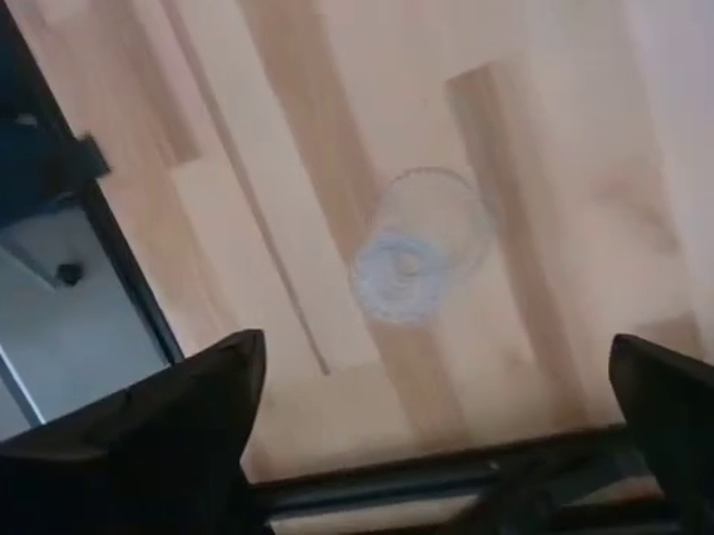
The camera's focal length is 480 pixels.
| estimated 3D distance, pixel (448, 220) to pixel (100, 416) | 210 millimetres. |
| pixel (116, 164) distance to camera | 311 millimetres. |
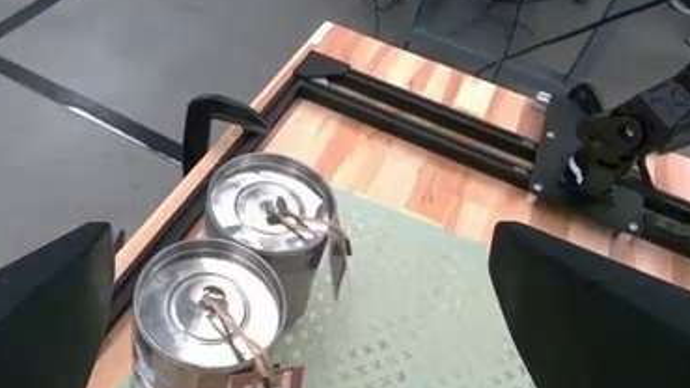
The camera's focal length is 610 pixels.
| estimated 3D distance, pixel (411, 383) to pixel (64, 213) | 1448 millimetres. |
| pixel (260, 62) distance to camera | 2263 millimetres. |
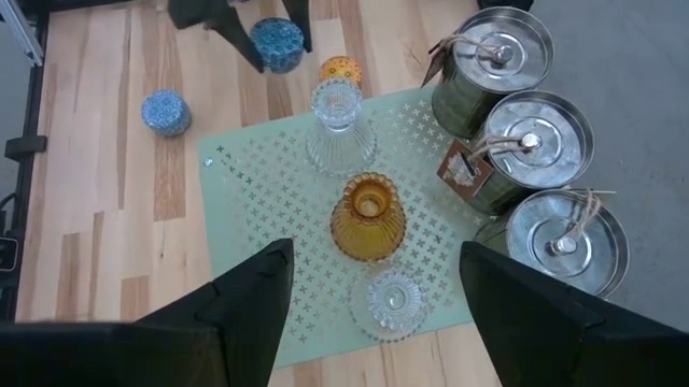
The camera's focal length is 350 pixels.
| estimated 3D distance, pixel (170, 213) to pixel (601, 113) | 1627 millimetres. |
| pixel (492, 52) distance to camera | 271 millimetres. |
